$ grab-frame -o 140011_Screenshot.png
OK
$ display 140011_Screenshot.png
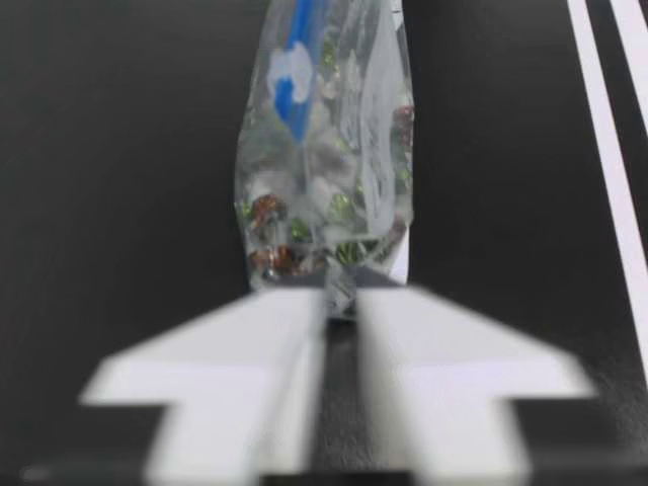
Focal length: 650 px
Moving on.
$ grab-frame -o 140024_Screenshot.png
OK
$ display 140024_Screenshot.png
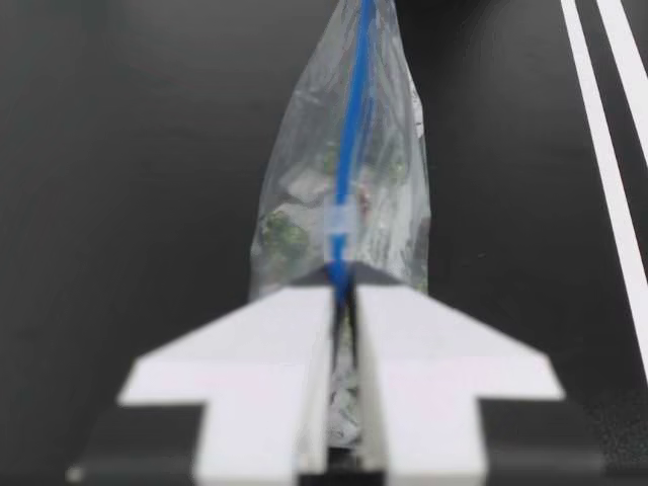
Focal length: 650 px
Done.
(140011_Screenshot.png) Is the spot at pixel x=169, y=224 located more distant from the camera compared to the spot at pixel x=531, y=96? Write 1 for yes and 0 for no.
0
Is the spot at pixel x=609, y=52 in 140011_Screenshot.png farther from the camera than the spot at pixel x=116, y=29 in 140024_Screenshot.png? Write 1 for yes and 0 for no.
0
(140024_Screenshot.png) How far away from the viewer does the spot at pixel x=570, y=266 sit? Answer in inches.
Roughly 12.4 in
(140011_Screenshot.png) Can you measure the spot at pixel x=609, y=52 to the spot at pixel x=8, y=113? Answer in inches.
Roughly 13.3 in
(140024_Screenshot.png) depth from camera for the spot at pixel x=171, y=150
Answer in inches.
Roughly 14.2 in
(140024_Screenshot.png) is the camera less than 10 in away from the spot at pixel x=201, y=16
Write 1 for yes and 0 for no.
0
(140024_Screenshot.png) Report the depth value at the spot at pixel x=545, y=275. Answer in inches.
Roughly 12.3 in
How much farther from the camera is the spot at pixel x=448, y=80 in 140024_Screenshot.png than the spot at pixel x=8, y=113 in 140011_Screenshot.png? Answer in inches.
2.6 in
